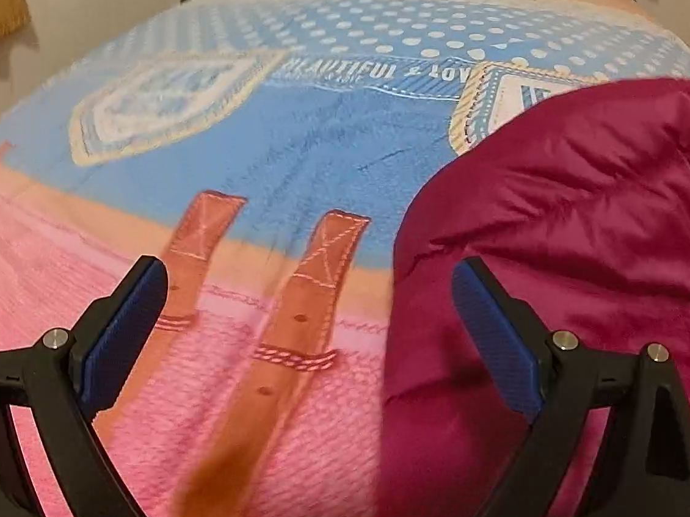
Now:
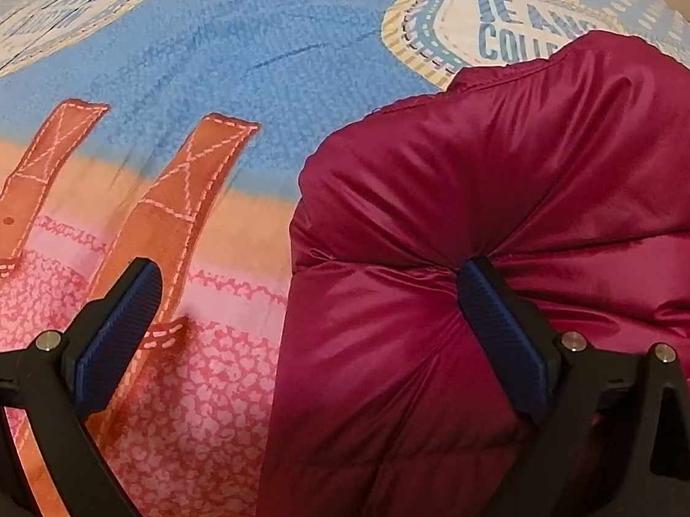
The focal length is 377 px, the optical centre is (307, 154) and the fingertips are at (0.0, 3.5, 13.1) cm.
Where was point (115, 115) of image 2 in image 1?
[252, 206]
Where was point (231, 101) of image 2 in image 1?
[346, 198]
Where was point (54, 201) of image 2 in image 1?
[216, 273]
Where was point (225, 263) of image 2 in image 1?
[358, 313]
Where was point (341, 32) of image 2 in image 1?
[419, 138]
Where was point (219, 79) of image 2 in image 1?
[332, 179]
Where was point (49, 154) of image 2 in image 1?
[200, 236]
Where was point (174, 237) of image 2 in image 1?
[321, 298]
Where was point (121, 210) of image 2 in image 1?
[275, 280]
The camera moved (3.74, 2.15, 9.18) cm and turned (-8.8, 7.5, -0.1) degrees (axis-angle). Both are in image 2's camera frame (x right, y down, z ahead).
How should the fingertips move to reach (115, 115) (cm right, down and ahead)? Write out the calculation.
Same point in image 1: (252, 206)
Lens distortion: too large to triangulate
Depth by eye ≈ 22.0 cm
Right of the camera ≈ -12.4 cm
Down from the camera ≈ -2.6 cm
From the fingertips = (right, down, depth) - fingertips = (-12.4, -2.6, 22.0) - (0.0, 3.5, 13.1) = (-12.4, -6.1, 8.9) cm
Is that point where the fingertips would close? no
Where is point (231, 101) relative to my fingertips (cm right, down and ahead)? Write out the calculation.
Same point in image 1: (346, 198)
Lens distortion: small
With the camera's turn undone = (346, 198) rotated by (8.8, -7.5, 0.1) degrees = (296, 140)
Shift in x = 296 - 231 = 65 px
Pixels from centre = 296 - 307 = -11 px
Depth = (focal length * move right - pixels from centre * move ahead) / shift = (377 * 3.74 - (-11) * 9.18) / 65 = (1409.98 - (-100.98)) / 65 = 1510.96 / 65 = 23.2 cm
Right of the camera ≈ -4.8 cm
Down from the camera ≈ -3.4 cm
From the fingertips = (right, down, depth) - fingertips = (-4.8, -3.4, 23.2) - (0.0, 3.5, 13.1) = (-4.8, -6.9, 10.1) cm
Is that point where the fingertips would close? no
